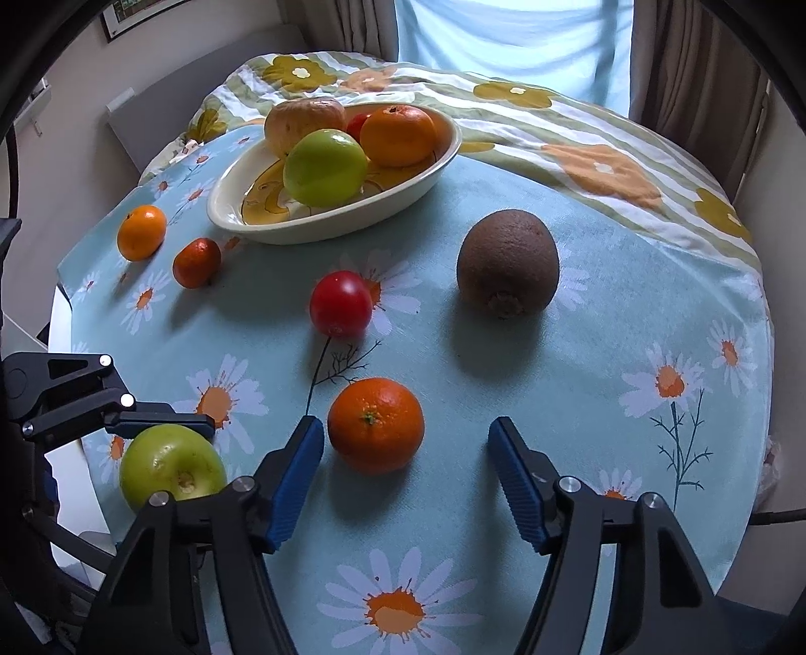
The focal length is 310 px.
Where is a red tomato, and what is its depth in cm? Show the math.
Pixel: (340, 303)
Endpoints: (334, 338), (349, 270)
Size in pixels = sqrt((349 - 334)**2 + (338 - 270)**2) = 70 px
True size ~ 3.3 cm
Depth = focal length * true size / size in pixels = 310 * 3.3 / 70 = 14.6 cm
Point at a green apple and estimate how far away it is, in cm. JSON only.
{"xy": [325, 167], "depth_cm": 15.8}
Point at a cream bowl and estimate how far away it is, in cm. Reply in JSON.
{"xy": [328, 224], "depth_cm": 15.4}
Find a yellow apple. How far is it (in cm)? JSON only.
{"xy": [305, 121], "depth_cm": 18.3}
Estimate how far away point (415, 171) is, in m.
0.20
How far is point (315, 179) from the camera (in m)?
0.16
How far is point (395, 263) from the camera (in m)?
0.17
